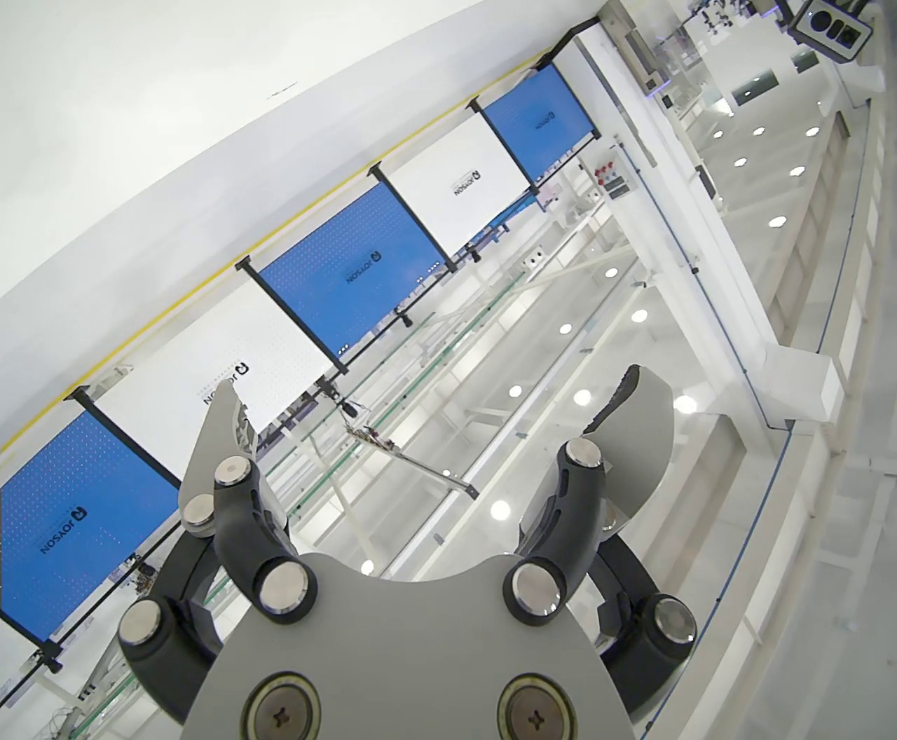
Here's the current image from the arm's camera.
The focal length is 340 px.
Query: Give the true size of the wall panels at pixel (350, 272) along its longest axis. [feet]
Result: 3.6 feet
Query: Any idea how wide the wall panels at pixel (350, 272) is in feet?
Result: 2.5 feet
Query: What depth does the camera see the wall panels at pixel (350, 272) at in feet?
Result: 8.1 feet
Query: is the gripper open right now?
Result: Yes, its two fingers are spread apart.
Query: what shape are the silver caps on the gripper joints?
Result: Round, like discs
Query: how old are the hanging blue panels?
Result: Can't tell their age from a photo
